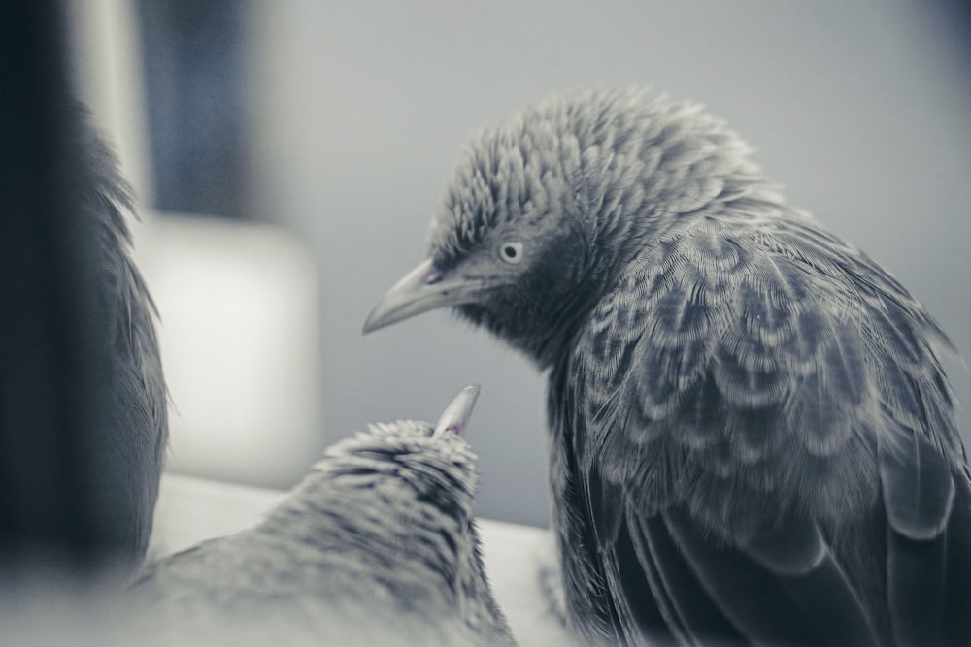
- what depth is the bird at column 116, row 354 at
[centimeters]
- approximately 23.0 cm
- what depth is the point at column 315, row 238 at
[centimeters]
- approximately 23.0 cm
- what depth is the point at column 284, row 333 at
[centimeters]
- approximately 23.5 cm
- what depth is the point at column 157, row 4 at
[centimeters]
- approximately 22.2 cm
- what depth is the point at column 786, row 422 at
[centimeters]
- approximately 19.2 cm
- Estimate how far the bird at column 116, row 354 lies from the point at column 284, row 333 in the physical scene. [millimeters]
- approximately 36 mm
